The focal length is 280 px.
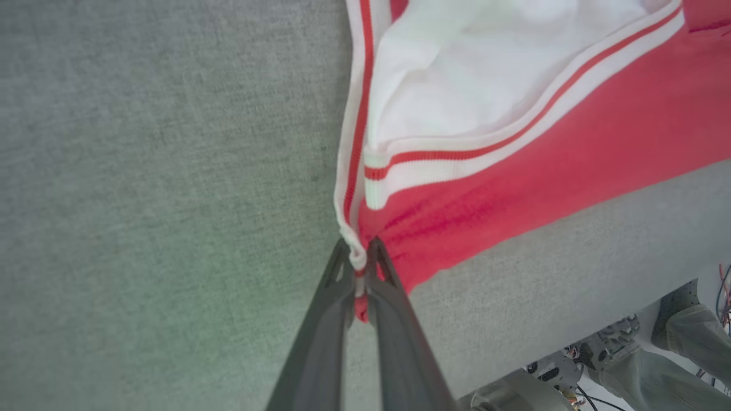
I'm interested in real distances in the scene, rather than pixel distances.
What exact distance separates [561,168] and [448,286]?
0.284 feet

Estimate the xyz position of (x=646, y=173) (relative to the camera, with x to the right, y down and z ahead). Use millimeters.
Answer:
(169, -14, 159)

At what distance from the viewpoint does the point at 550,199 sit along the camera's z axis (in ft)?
0.49

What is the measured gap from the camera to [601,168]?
152 millimetres

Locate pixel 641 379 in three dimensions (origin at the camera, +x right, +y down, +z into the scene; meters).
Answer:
(0.640, 0.417, 0.596)

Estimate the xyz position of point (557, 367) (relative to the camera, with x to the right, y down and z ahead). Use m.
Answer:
(0.351, 0.307, 0.489)

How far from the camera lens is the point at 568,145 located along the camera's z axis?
13.9 centimetres

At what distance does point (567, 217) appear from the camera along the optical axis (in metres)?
0.17

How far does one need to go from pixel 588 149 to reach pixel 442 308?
116 mm

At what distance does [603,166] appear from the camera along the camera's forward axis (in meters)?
0.15

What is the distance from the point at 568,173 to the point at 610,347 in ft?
1.81

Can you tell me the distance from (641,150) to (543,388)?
372 millimetres

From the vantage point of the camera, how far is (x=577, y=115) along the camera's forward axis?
13.2 centimetres

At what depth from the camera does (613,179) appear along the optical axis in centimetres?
15.8

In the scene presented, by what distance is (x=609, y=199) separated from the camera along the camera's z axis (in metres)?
0.17

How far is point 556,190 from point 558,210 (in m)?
0.01

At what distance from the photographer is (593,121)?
0.454 feet
